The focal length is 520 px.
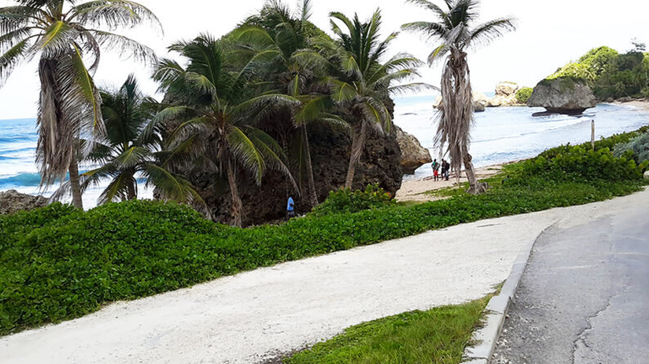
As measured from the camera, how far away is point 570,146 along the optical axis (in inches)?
836

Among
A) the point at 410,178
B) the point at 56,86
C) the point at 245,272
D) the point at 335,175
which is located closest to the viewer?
the point at 245,272

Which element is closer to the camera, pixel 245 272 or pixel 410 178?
pixel 245 272

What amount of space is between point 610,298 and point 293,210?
15.3 meters

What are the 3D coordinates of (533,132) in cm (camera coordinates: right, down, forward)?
(2808, -674, 7035)

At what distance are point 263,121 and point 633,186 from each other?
505 inches

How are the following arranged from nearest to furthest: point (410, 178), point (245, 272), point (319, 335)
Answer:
point (319, 335), point (245, 272), point (410, 178)

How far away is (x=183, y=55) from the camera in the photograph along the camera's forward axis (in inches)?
668

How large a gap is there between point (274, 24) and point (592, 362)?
18.6 meters

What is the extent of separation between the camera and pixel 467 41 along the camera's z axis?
1669cm

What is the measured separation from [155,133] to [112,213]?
24.0 ft

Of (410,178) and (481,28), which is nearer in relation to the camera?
(481,28)

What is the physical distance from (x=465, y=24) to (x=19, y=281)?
14.2m

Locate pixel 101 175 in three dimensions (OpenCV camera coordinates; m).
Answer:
(-7.00, -0.21, 16.19)

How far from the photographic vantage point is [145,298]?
352 inches

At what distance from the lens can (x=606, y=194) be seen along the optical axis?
14.7 m

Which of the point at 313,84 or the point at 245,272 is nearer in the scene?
the point at 245,272

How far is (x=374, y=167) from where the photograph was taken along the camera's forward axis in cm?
2326

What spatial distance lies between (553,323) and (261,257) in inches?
250

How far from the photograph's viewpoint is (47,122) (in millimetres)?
13080

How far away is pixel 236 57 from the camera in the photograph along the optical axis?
20345 millimetres

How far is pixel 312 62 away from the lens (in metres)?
19.3

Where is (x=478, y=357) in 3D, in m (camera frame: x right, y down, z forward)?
(1.23, 1.40, 4.23)
